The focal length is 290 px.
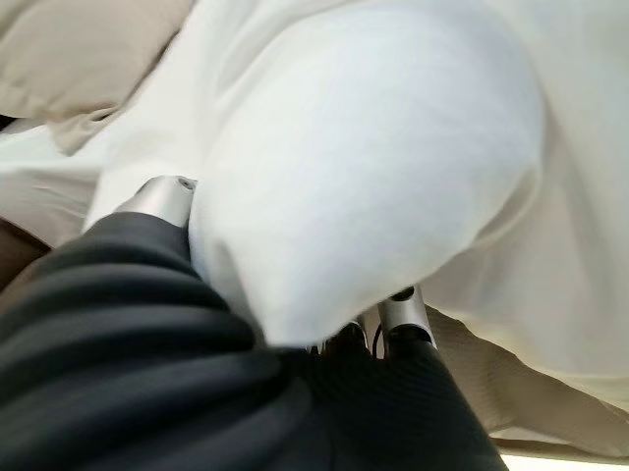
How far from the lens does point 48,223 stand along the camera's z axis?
0.481 meters

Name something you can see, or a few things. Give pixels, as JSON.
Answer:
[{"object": "duvet", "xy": [373, 167]}]

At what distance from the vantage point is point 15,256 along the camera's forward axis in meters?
0.466
